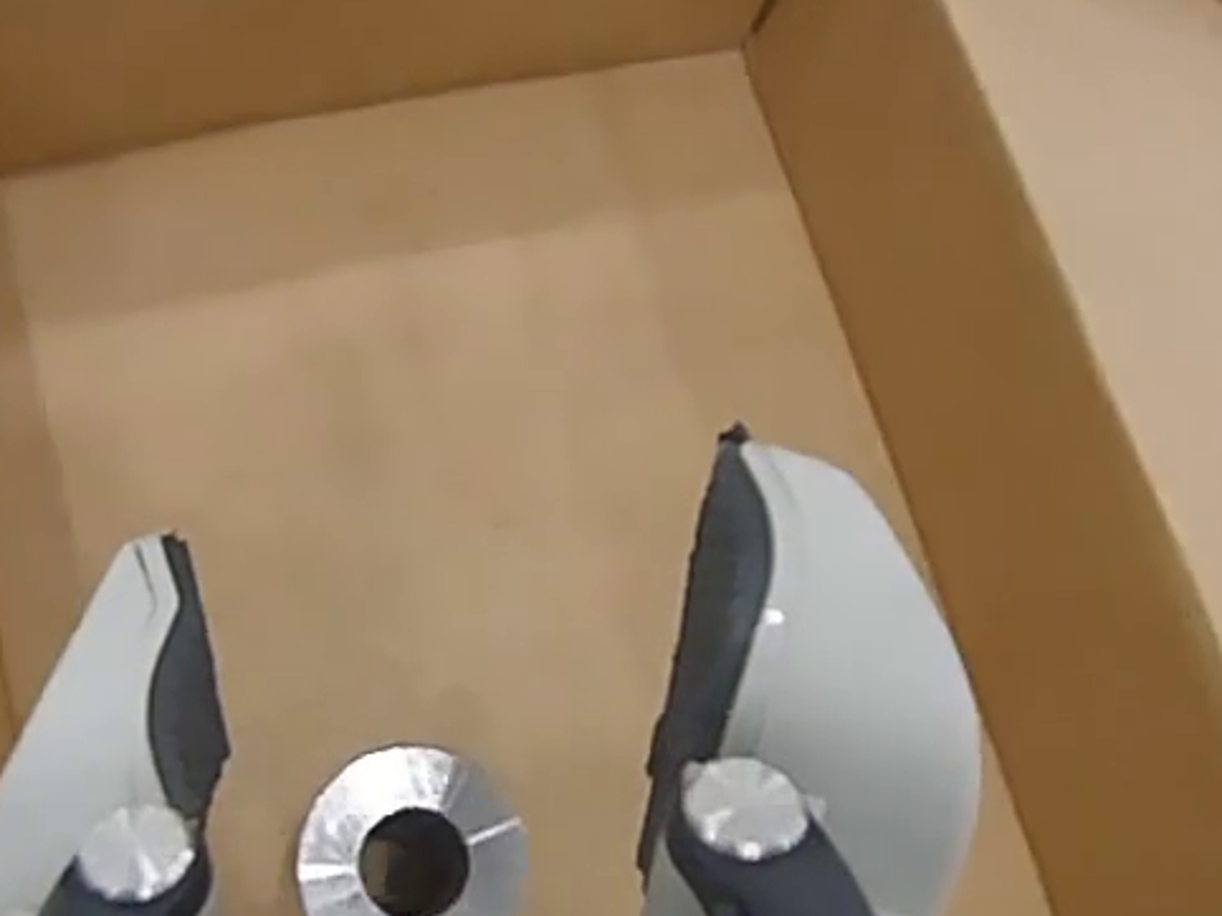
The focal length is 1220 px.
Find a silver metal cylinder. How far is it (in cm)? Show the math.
Position in the image: (411, 866)
Edges: (297, 865), (524, 865)
Span in pixels = 524 - 297 = 227 px
True span ≈ 4.3 cm
Depth = focal length · true span / span in pixels = 1220 · 4.3 / 227 = 23.1 cm
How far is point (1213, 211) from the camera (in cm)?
27.0
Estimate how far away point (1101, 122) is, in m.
0.25
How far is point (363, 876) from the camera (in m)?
0.23
